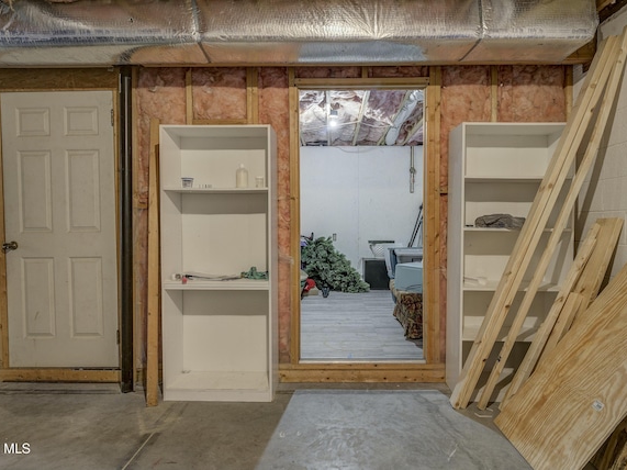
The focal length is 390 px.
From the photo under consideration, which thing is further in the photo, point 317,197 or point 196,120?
point 317,197

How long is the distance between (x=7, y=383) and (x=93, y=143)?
1818 millimetres

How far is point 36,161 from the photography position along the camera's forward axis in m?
2.84

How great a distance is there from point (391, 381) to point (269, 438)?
40.6 inches

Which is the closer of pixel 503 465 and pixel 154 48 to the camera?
pixel 503 465

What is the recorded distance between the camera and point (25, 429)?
2.23 meters

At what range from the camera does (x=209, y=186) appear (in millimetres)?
2753

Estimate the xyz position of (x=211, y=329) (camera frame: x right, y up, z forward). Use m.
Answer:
(-0.73, -0.68, 2.84)

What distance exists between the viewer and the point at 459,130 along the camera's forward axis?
2.43 meters

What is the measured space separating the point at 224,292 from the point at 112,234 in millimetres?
889

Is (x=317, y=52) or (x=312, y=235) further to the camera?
(x=312, y=235)

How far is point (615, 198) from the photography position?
2.26 metres

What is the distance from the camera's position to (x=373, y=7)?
225 centimetres

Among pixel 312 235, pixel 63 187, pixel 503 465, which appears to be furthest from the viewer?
pixel 312 235

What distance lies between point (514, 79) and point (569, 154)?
2.54 feet

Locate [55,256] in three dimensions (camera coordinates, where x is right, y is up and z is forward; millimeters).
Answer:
(-1835, -152, 2844)

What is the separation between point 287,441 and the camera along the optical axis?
6.76 ft

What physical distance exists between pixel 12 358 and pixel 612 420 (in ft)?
12.0

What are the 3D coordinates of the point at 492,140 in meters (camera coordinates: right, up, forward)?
(1.24, 0.66, 2.68)

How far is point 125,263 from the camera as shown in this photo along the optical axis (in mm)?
2747

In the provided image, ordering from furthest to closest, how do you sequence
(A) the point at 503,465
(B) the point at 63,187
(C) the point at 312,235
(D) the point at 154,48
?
(C) the point at 312,235, (B) the point at 63,187, (D) the point at 154,48, (A) the point at 503,465

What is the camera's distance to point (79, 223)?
284 cm

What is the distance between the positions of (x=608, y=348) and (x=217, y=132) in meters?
2.51
